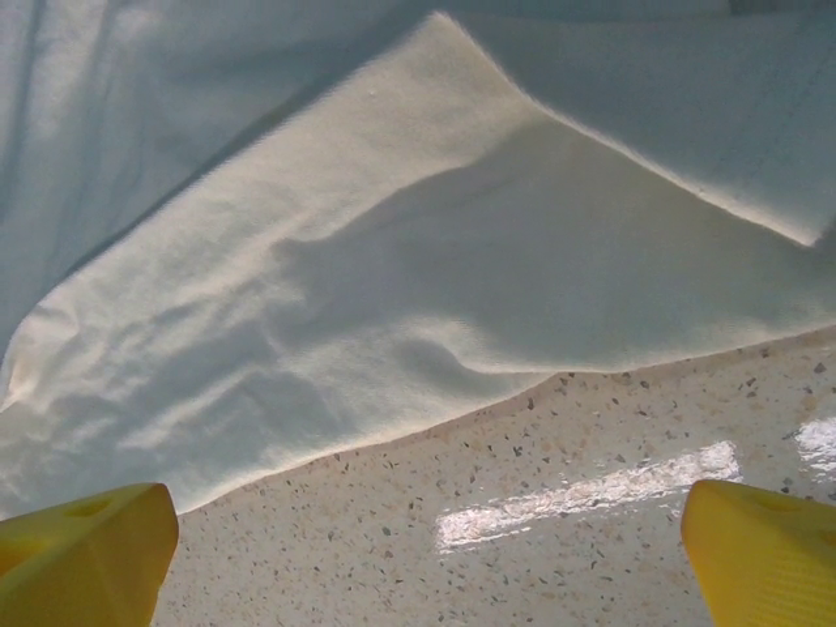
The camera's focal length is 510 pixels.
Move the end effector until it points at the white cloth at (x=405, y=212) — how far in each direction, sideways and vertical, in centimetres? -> 0.6 cm to the left; 3.2 cm up.
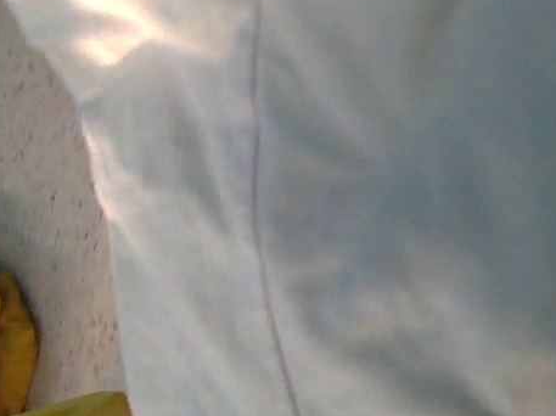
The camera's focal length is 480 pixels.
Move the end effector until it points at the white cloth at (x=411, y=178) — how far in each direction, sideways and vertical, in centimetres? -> 1.7 cm to the right; 3.3 cm up.
